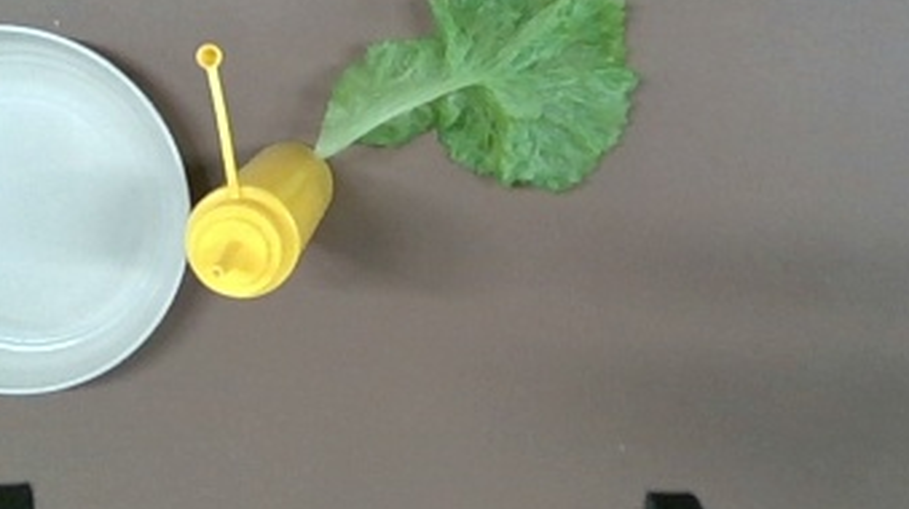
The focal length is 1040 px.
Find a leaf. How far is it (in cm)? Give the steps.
Position in the image: (521, 79)
Edge pixels: (366, 56), (631, 95)
Apparent size = √((631 - 366)² + (95 - 56)²) = 268 px
Physical size ≈ 14.1 cm
Distance from the camera = focal length · physical size / apparent size = 1040 · 14.1 / 268 = 54.7 cm
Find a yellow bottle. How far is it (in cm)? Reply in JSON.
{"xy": [253, 226], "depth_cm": 41.6}
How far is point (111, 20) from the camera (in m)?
0.557
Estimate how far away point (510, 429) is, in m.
0.583
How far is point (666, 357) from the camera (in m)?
0.576
